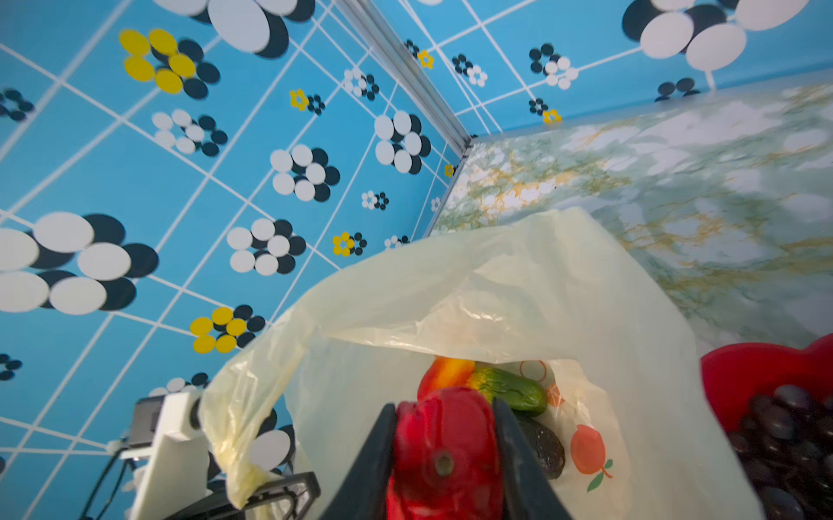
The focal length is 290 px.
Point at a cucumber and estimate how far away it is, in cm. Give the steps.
Pixel: (493, 381)
Edge pixels: (469, 377), (547, 404)
Apparent size = √((547 − 469)² + (404 − 377)²) = 83 px
True size ≈ 9.3 cm
Depth = focal length × true size ÷ apparent size = 290 × 9.3 ÷ 83 = 32.5 cm
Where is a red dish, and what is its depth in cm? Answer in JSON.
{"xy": [744, 369], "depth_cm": 21.9}
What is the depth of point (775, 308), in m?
0.254
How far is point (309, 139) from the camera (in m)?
0.530
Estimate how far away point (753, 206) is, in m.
0.297
